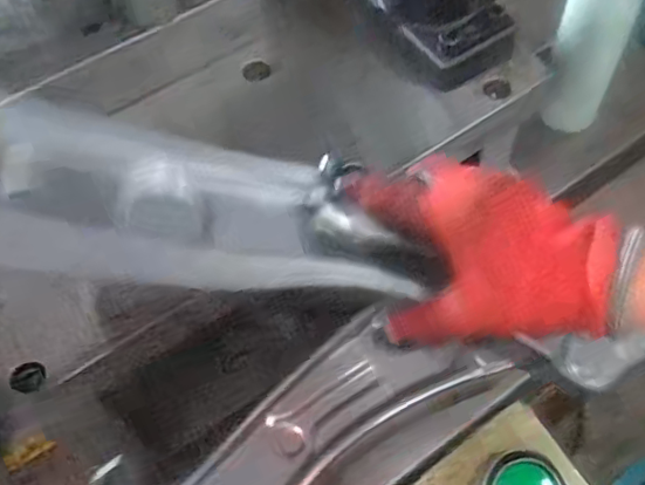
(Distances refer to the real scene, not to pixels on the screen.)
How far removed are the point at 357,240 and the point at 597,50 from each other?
0.429 m

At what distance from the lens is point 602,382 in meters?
0.414

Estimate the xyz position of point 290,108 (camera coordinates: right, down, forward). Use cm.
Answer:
(-2.0, -9.9, 55.2)

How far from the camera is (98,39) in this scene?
0.509 meters

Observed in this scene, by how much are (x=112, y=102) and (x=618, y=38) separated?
1.585 feet

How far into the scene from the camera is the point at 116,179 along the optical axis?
1.146ft

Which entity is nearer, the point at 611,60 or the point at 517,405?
the point at 517,405

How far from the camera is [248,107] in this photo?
0.548 meters

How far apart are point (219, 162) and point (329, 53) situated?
0.217 m

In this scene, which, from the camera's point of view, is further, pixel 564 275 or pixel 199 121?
pixel 199 121

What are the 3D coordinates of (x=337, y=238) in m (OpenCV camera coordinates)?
(0.011, 0.000, 0.395)

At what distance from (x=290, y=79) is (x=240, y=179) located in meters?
0.189

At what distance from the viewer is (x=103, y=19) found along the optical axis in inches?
20.06

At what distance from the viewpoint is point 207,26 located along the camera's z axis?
0.530m

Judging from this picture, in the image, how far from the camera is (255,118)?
55.0 centimetres

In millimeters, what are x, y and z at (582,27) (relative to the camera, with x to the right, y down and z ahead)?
(258, -207, 674)

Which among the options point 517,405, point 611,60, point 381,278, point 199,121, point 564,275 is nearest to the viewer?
point 564,275

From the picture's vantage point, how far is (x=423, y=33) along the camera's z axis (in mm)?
518

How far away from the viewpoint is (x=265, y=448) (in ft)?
1.707

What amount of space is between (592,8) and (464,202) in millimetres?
419

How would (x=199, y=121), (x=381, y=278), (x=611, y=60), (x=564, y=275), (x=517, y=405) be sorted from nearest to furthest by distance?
(x=564, y=275) < (x=381, y=278) < (x=199, y=121) < (x=517, y=405) < (x=611, y=60)

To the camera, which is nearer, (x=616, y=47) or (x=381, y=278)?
(x=381, y=278)

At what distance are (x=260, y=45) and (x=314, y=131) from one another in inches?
2.80
